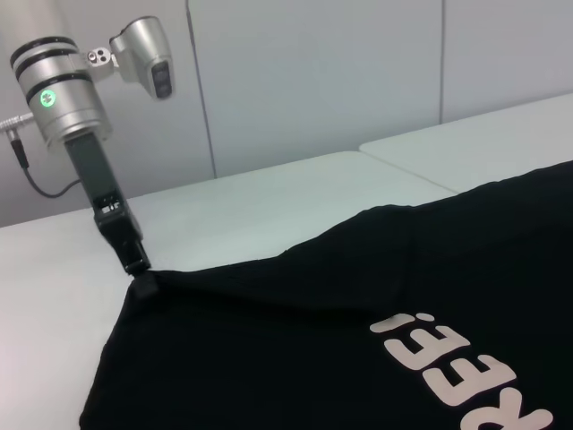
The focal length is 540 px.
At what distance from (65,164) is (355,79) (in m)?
0.458

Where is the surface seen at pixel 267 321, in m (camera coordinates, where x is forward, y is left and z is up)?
(0.434, 0.020, -0.084)

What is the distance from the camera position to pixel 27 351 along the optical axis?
43.6 centimetres

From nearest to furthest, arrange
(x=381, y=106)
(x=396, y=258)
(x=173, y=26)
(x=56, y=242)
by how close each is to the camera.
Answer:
(x=396, y=258)
(x=56, y=242)
(x=173, y=26)
(x=381, y=106)

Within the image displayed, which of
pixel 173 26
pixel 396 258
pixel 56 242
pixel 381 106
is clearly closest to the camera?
pixel 396 258

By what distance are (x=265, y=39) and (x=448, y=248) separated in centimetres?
44.9

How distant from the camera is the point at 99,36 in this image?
0.728m

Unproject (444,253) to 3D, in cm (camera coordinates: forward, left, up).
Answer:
(50.7, -14.2, -3.4)

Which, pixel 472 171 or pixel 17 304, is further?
pixel 472 171

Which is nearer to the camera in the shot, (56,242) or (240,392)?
(240,392)

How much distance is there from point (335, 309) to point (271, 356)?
0.238 feet

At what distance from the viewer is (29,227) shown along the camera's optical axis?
2.241ft

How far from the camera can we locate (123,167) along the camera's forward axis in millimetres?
797

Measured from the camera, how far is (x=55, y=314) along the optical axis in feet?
1.586

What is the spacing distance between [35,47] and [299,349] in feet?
1.029

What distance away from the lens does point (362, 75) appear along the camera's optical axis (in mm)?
874

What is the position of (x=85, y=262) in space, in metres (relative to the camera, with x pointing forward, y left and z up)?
(0.574, 0.217, -0.048)

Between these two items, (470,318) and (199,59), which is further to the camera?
(199,59)

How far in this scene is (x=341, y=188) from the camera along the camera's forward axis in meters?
0.697

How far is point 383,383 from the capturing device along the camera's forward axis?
1.172 ft

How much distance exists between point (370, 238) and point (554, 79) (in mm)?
673

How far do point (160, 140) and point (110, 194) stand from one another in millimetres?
361

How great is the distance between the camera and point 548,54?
981 mm
